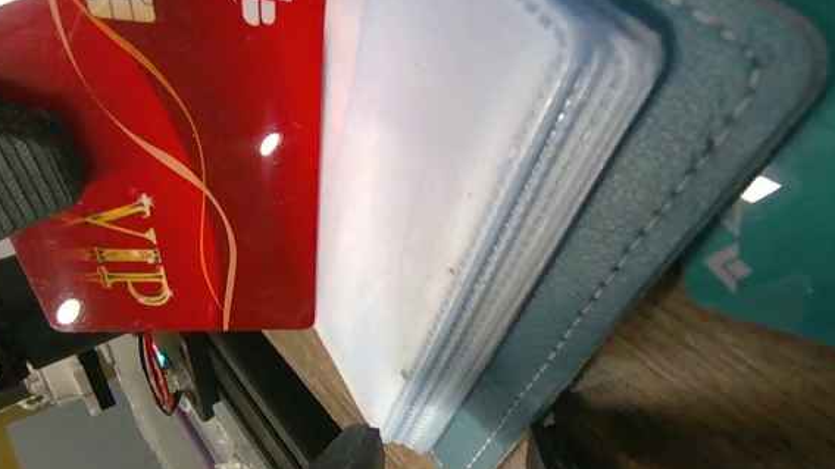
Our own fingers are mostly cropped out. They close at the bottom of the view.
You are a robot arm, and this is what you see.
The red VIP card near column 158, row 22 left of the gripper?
yes

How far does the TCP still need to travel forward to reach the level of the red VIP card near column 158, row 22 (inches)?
0.6 inches

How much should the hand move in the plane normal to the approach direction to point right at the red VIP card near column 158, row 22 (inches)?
1.7 inches to the left, then 2.6 inches up

